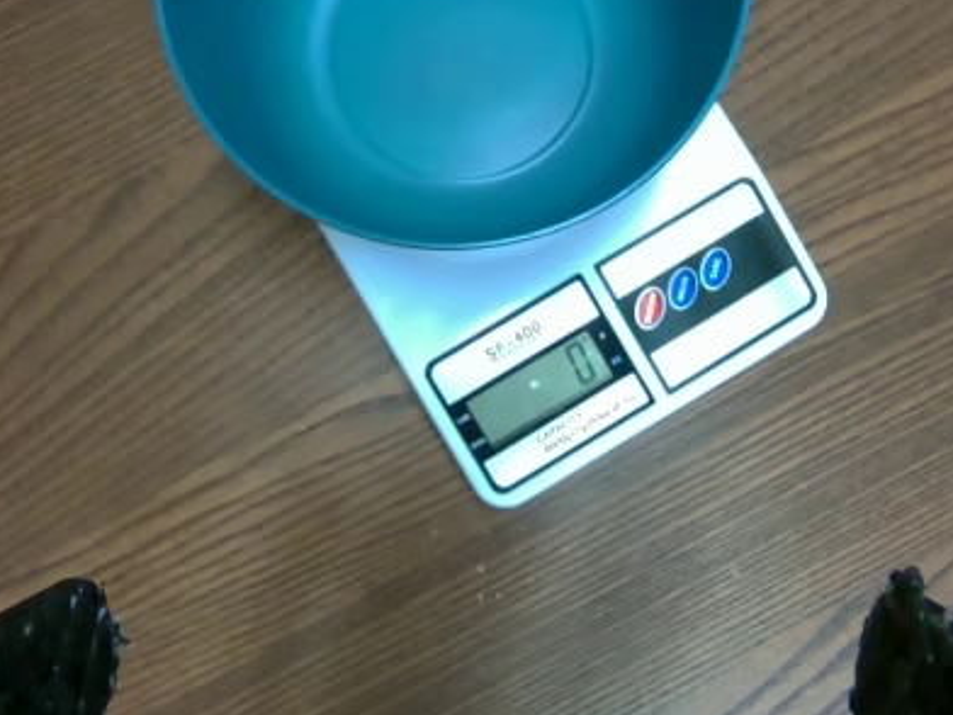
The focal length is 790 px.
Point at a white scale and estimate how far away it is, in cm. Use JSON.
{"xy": [570, 331], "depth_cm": 29.1}
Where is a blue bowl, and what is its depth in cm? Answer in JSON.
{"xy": [455, 64], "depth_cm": 28.1}
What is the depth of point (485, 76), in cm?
28.1
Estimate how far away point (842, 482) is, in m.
0.305
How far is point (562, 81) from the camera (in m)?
0.280
